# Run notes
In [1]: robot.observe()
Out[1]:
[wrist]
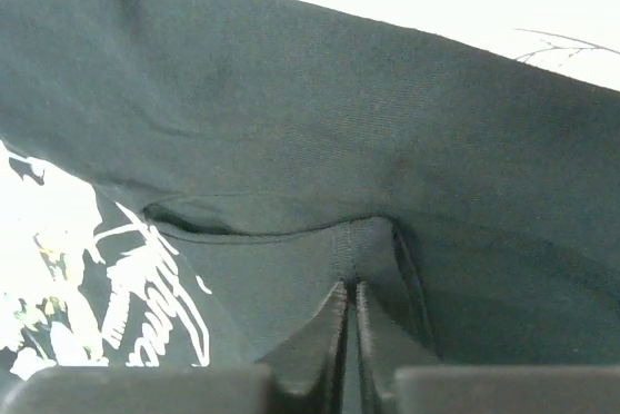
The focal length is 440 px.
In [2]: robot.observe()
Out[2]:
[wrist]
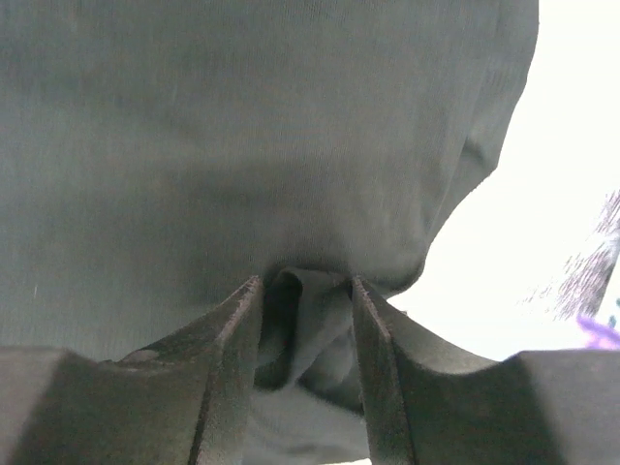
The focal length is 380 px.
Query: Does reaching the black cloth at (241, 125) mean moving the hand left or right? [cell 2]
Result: Left
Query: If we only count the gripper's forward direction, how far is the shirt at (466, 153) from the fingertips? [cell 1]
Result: 13mm
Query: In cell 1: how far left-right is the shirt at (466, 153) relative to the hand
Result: 32mm right
